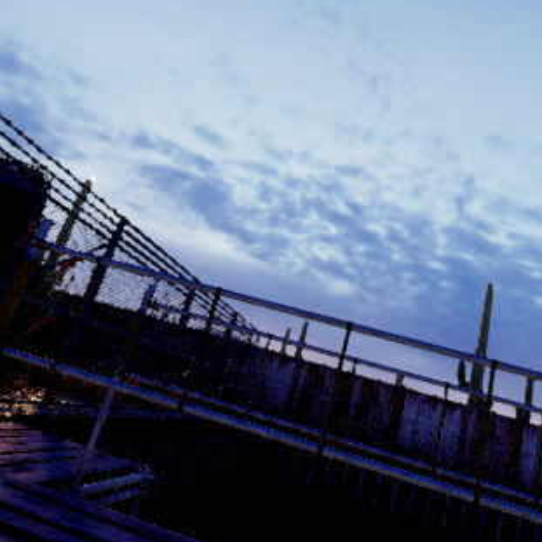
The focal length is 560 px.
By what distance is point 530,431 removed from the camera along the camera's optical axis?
64.5 feet

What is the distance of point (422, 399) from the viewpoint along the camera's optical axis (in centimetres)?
2046

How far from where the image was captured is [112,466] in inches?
208

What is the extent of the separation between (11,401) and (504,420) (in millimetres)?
17125

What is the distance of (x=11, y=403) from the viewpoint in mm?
7299

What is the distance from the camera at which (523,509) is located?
2257mm

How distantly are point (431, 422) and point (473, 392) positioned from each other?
17.5m

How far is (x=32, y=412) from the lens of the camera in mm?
7242

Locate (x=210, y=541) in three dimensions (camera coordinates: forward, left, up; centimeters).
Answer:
(1711, 156, -711)

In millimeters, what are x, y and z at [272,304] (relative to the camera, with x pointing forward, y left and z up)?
(2593, -18, -126)

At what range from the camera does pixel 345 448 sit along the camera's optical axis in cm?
1913

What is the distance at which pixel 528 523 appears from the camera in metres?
17.1

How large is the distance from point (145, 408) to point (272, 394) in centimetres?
1027

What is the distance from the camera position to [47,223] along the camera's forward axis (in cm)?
287

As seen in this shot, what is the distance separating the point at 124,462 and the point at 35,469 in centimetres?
129

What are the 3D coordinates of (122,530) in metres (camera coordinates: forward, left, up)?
(3.50, 0.80, -1.38)
